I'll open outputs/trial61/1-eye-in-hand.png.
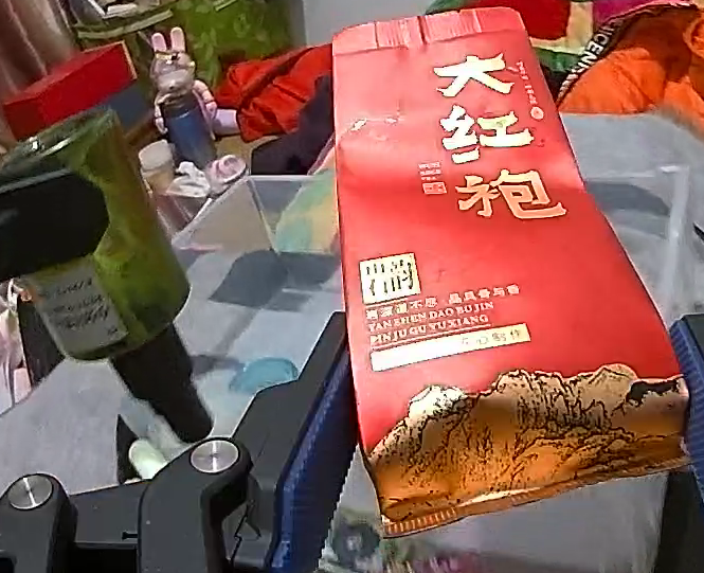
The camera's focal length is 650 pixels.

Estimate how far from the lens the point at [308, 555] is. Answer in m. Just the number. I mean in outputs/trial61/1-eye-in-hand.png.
0.082
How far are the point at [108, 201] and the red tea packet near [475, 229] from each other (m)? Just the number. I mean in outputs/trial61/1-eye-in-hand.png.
0.080
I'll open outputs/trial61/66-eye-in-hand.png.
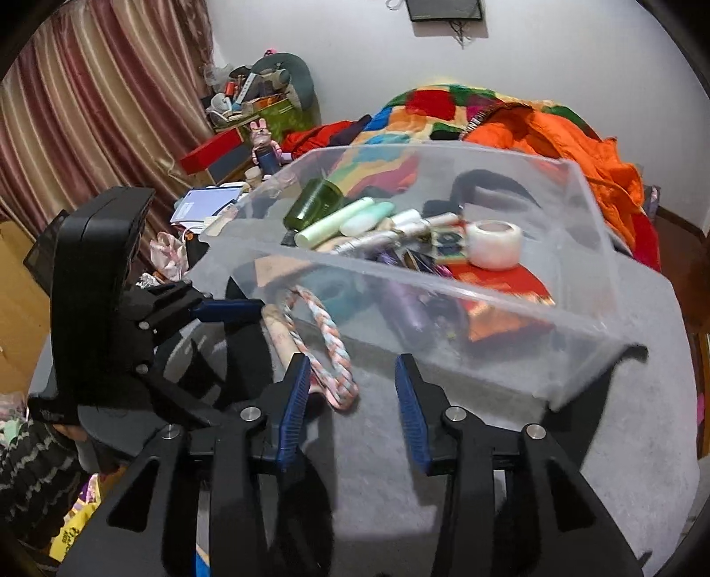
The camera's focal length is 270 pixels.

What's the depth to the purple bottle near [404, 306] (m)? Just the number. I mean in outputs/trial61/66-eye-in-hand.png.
0.117
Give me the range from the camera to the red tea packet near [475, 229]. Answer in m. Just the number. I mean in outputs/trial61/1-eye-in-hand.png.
0.124
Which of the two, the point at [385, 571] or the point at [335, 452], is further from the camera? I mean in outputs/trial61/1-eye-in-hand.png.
point at [385, 571]
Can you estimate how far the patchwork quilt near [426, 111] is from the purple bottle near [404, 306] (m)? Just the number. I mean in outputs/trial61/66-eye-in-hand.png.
0.763
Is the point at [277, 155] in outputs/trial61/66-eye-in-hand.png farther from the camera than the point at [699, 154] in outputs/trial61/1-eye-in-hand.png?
yes
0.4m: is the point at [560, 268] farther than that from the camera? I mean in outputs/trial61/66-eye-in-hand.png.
no
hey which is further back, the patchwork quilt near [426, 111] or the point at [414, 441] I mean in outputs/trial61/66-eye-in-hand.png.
patchwork quilt near [426, 111]
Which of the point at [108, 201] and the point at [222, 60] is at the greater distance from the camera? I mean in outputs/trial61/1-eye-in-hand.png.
point at [222, 60]
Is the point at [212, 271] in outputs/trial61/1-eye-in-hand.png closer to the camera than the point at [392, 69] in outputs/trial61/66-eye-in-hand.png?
yes
